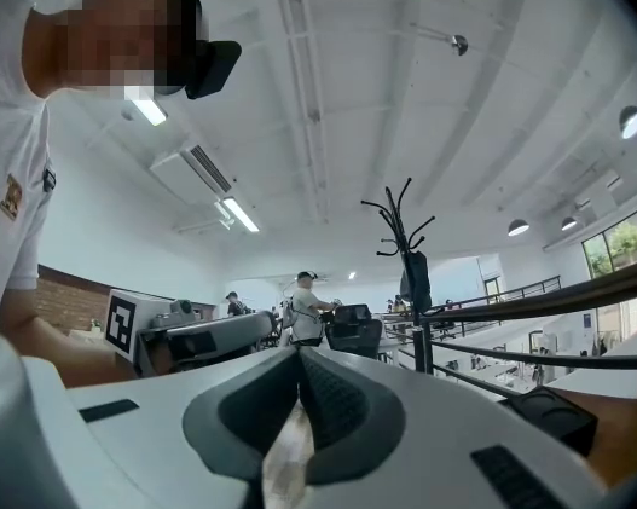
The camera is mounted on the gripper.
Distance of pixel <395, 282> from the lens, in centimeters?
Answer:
560.7 cm.
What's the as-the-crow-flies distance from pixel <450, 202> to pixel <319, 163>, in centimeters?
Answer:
431.7 cm.
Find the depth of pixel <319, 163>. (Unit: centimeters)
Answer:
332.0 cm.
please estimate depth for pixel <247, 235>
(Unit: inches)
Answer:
220.1 in.
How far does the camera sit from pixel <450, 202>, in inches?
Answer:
194.1 in.
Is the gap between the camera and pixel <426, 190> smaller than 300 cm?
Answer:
Nope.
